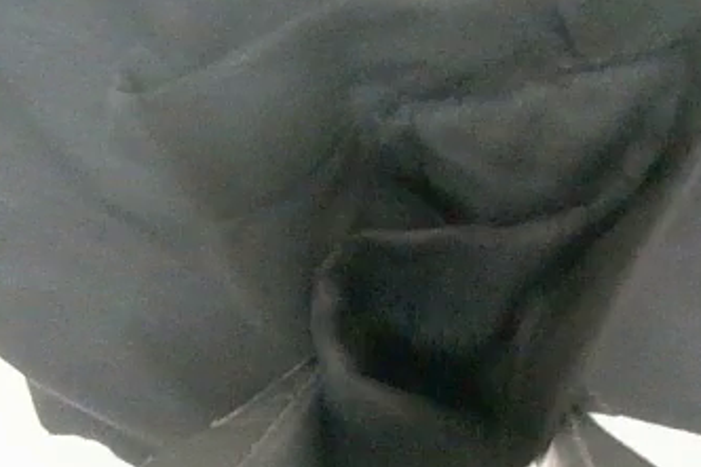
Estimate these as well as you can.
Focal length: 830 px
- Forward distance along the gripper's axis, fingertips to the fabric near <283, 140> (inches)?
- About 2 in.
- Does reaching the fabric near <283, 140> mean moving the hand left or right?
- Left.
